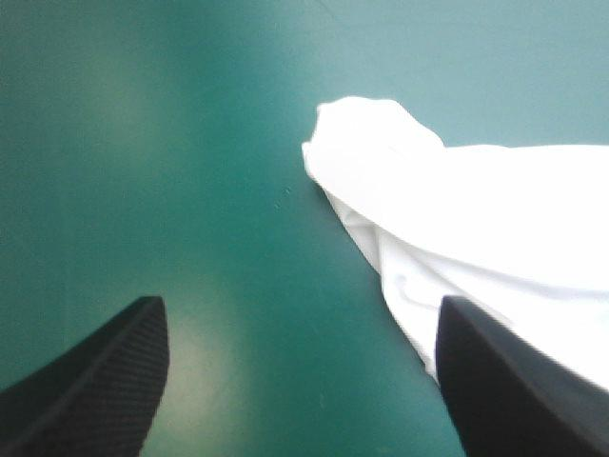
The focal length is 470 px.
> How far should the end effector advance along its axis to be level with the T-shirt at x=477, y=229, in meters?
About 0.182 meters.
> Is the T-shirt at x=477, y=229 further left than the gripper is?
no
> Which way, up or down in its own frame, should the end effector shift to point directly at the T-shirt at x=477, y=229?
Down.
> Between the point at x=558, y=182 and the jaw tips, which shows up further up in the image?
The point at x=558, y=182.
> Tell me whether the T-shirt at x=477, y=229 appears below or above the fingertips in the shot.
Above.
